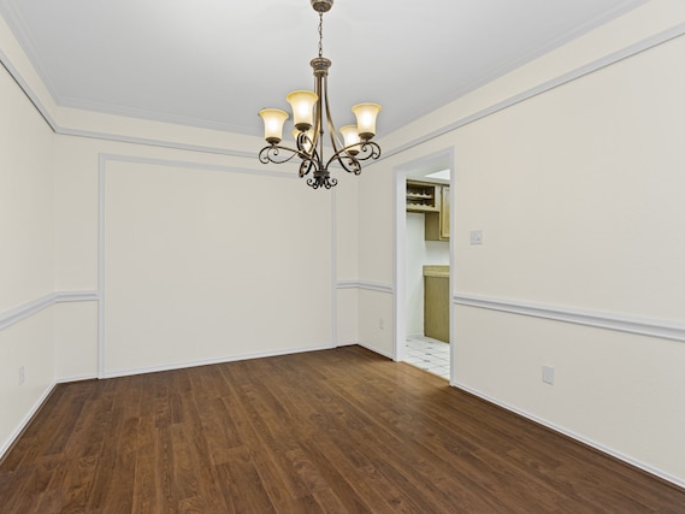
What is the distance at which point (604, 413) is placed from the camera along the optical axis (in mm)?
2219

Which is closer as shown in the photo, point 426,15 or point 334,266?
point 426,15

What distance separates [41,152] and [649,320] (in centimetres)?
438

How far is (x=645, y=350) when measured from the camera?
2057 millimetres

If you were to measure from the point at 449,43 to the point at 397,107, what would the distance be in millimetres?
1052

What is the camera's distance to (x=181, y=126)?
3767 millimetres

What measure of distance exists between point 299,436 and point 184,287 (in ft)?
7.09

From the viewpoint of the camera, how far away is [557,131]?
98.1 inches

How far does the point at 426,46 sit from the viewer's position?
249 centimetres

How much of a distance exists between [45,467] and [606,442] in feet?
10.7

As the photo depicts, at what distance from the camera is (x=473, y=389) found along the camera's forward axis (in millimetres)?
3129

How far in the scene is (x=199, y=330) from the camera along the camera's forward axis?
387 centimetres

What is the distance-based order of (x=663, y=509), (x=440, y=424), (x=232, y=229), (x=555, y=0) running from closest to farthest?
(x=663, y=509) < (x=555, y=0) < (x=440, y=424) < (x=232, y=229)

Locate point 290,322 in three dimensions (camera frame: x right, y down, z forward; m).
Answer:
(-0.63, 0.79, 4.39)

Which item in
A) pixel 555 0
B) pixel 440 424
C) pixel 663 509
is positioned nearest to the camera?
pixel 663 509

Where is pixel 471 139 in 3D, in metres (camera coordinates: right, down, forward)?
(1.10, -1.01, 3.14)

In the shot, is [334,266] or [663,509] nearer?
[663,509]

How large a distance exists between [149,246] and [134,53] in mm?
1804

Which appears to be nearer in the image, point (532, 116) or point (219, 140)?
point (532, 116)

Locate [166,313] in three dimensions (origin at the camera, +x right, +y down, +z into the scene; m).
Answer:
(-1.83, 0.59, 3.72)

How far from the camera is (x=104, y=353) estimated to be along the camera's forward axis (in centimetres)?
345

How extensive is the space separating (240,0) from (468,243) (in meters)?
2.44

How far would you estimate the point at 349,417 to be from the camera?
268 centimetres
